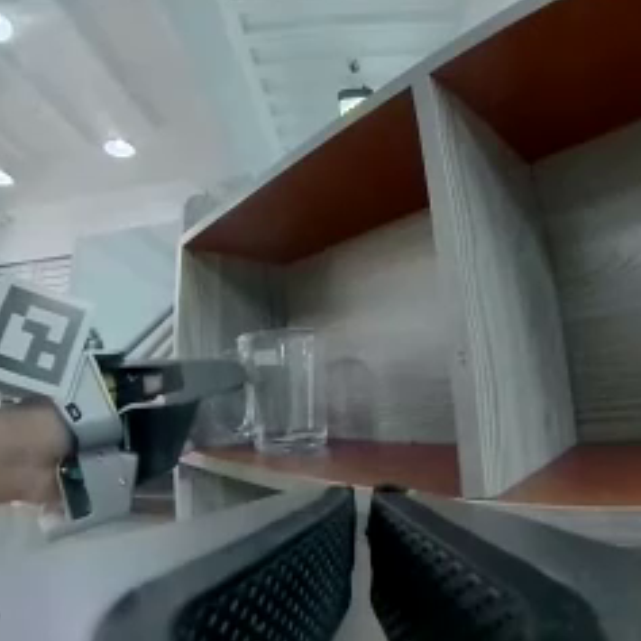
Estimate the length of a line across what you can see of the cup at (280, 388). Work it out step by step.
Real span ≈ 6.2 cm
Edges: (250, 391), (322, 386)
Apparent span = √((322 − 250)² + (391 − 386)²) = 72 px
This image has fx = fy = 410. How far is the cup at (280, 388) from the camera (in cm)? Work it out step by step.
Distance from the camera = focal length × real span ÷ apparent span = 410 × 6.2 ÷ 72 = 35.3 cm
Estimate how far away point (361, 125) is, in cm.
23.7
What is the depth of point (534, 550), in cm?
7.2
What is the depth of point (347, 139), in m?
0.25
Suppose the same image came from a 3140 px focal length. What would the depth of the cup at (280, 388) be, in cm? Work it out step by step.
Distance from the camera = focal length × real span ÷ apparent span = 3140 × 6.2 ÷ 72 = 270.4 cm
